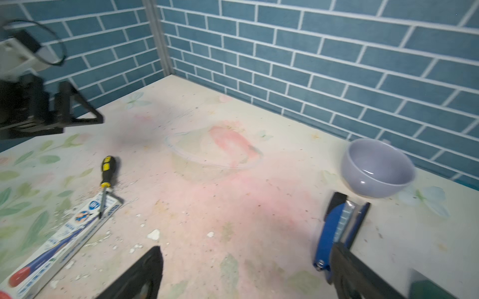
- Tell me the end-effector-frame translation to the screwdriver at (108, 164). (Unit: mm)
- Shift 297 mm left, 100 mm down and 270 mm forward.
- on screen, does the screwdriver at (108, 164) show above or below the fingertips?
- The screwdriver at (108, 164) appears above the fingertips in the photo.
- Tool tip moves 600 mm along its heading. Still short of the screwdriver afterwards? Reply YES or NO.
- NO
